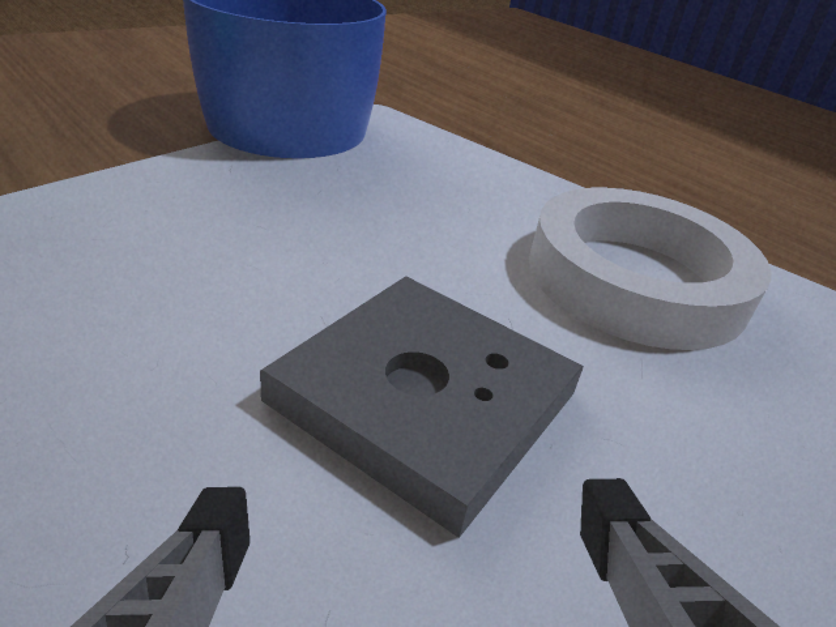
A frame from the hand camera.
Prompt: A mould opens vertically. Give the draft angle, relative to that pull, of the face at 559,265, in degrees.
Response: 0

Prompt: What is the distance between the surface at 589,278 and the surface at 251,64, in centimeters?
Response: 21.9

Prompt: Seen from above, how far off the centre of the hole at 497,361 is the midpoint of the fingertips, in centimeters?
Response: 10.2

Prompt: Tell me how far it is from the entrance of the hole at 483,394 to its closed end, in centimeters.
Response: 0.5

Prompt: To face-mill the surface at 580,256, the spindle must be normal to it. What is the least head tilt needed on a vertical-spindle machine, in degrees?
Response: 0

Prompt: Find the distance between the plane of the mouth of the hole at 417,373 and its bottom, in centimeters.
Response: 0.8

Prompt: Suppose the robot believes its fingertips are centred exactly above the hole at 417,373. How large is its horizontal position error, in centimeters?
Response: 8.6

